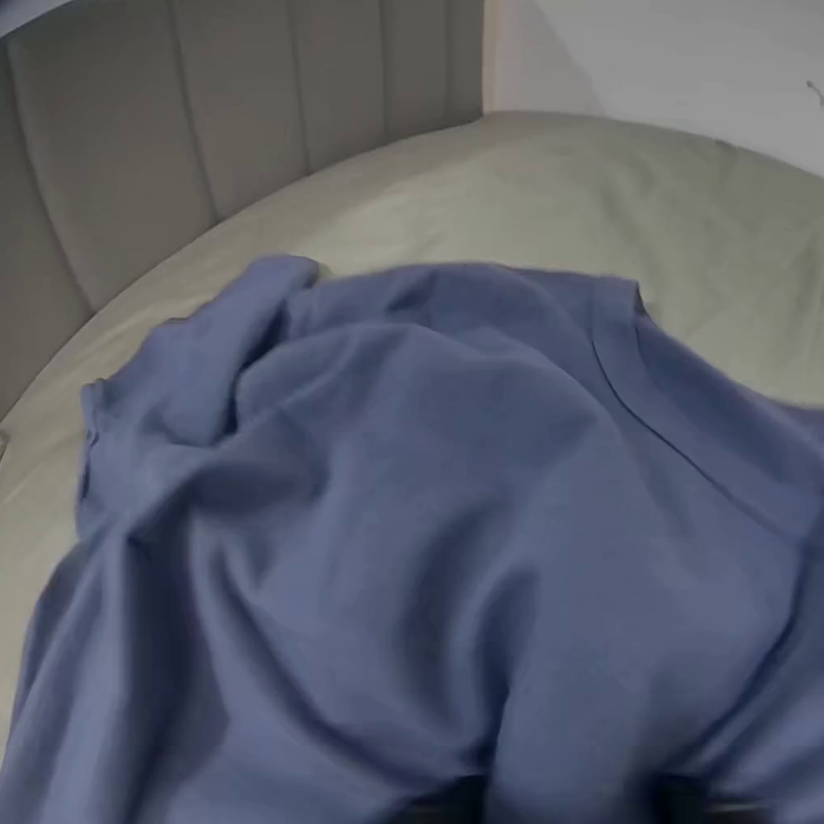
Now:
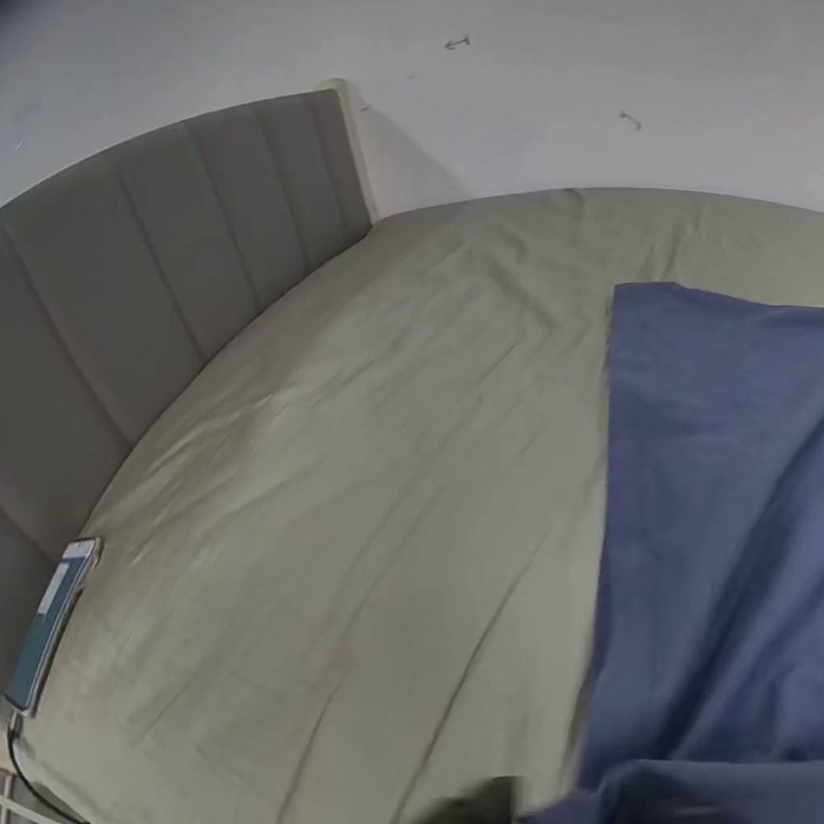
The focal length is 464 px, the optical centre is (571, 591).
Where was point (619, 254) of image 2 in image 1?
[774, 226]
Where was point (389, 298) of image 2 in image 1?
[452, 187]
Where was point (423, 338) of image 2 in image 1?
[465, 248]
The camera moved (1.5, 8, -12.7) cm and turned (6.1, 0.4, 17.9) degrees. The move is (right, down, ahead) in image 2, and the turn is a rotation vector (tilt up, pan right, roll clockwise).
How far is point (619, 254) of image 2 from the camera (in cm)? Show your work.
In image 1: (774, 226)
Lens distortion: too large to triangulate
Depth: about 45.3 cm
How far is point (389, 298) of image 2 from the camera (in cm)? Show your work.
In image 1: (452, 187)
Lens distortion: too large to triangulate
Depth: about 43.4 cm
